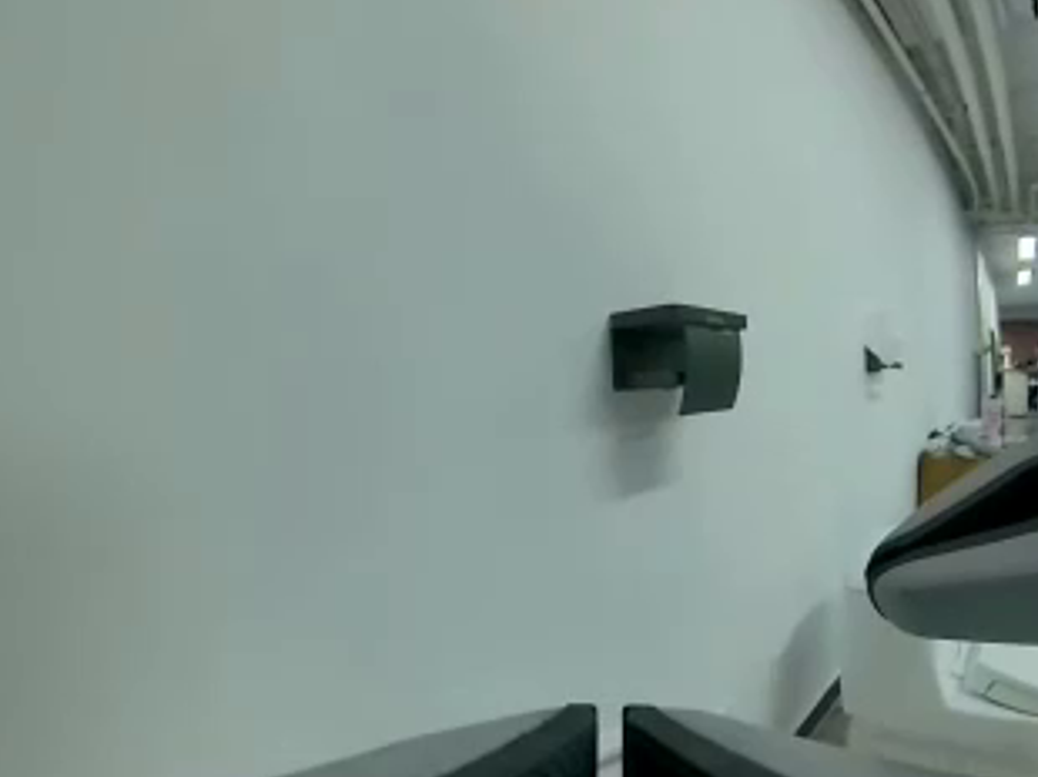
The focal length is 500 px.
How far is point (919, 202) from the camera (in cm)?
200.9
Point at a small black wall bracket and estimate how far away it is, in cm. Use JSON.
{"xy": [684, 353], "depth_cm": 57.3}
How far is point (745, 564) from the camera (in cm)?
91.7
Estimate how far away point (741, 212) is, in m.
0.843
